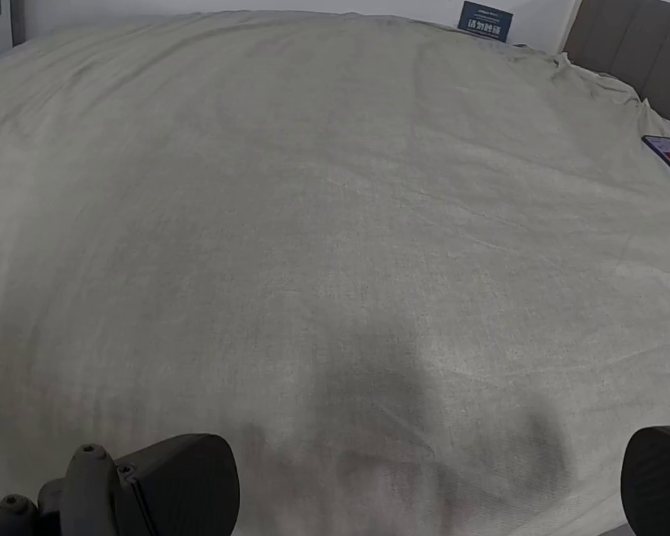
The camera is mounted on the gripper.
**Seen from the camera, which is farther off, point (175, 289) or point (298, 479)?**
point (175, 289)

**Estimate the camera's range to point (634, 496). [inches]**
2.2 inches

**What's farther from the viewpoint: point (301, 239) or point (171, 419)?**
point (301, 239)

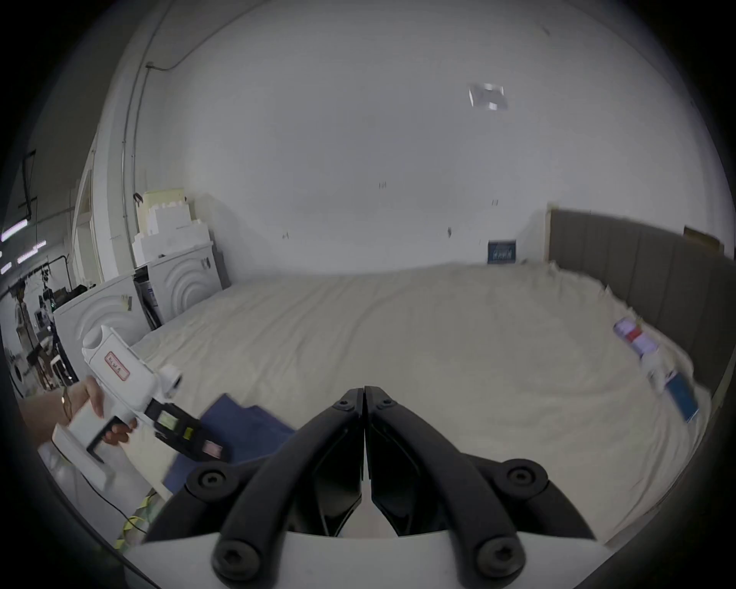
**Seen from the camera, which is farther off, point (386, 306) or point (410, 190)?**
point (410, 190)

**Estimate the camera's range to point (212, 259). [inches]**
51.1 inches

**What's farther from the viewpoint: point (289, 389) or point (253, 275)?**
point (253, 275)

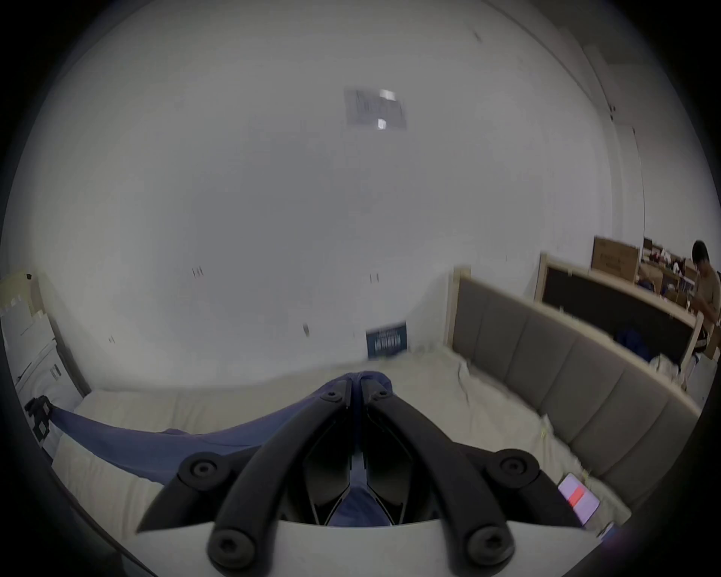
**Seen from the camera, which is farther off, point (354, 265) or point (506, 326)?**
point (354, 265)

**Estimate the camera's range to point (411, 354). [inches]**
32.5 inches

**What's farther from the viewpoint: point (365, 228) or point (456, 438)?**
point (365, 228)

